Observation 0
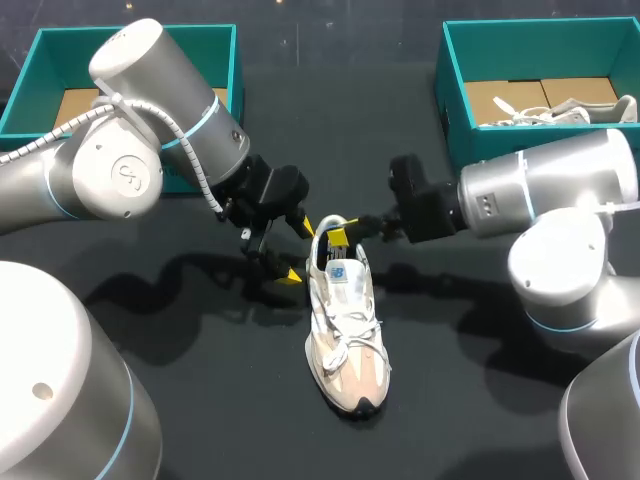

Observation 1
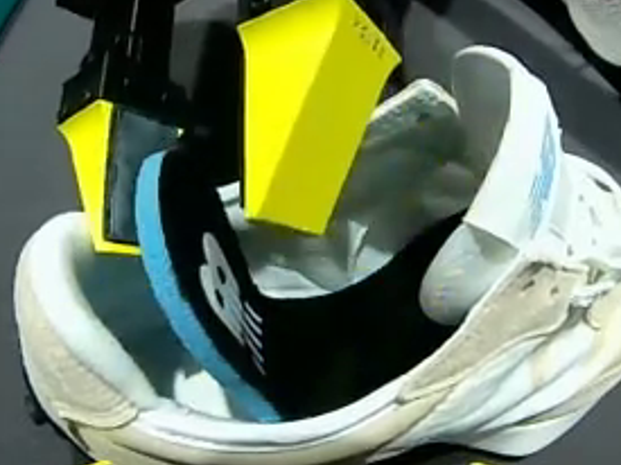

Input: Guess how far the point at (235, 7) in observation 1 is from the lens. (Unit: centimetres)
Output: 40.7 centimetres
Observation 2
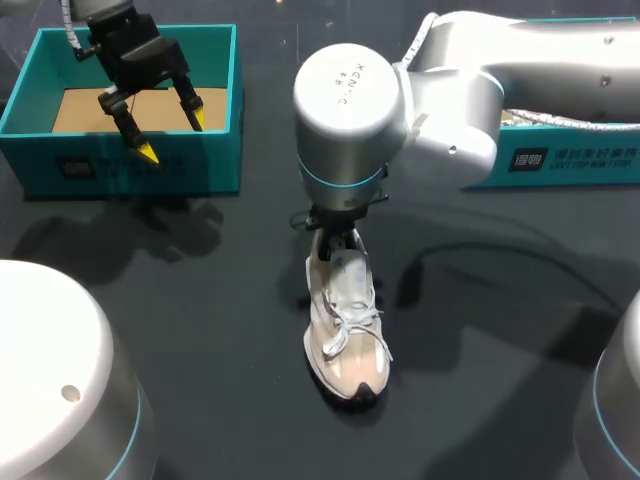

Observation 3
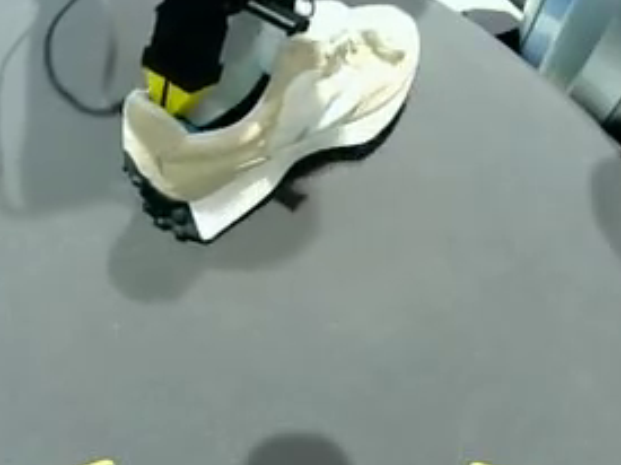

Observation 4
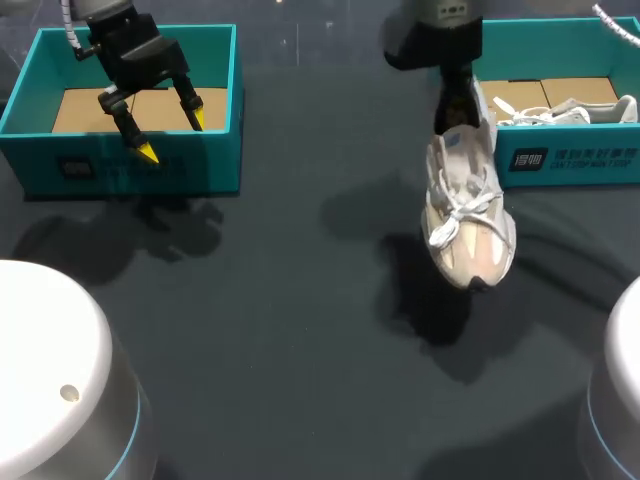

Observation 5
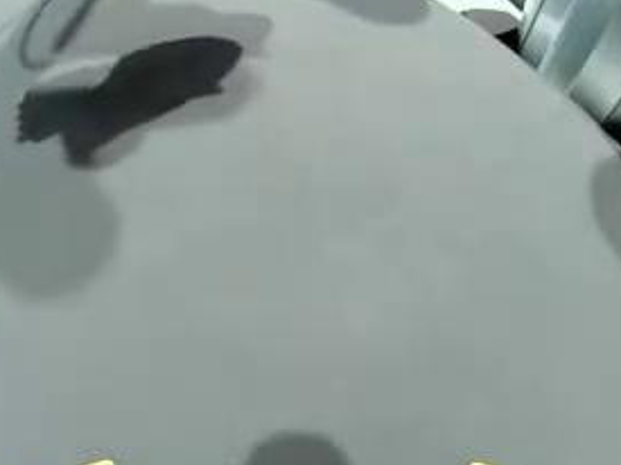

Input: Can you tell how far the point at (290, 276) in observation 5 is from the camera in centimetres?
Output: 35.0 centimetres
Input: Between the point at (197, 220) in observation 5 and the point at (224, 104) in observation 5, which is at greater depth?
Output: The point at (224, 104) in observation 5
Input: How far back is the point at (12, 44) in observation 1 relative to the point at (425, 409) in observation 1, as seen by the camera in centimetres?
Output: 25.8 centimetres
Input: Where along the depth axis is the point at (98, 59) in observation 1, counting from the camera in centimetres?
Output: 11.1 centimetres
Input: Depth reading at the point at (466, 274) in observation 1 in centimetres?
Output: 9.6 centimetres
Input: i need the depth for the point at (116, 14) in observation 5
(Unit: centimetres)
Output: 51.8 centimetres
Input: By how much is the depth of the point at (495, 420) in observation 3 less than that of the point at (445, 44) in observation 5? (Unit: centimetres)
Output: 23.1 centimetres
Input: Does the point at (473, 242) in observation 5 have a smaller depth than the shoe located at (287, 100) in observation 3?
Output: No
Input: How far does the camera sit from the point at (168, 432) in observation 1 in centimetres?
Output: 9.2 centimetres
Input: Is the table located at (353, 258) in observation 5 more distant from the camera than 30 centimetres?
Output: Yes
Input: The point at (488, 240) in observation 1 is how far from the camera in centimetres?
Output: 8.9 centimetres
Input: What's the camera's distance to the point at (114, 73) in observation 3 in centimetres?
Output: 45.6 centimetres
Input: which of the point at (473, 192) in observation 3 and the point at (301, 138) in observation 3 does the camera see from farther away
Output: The point at (473, 192) in observation 3
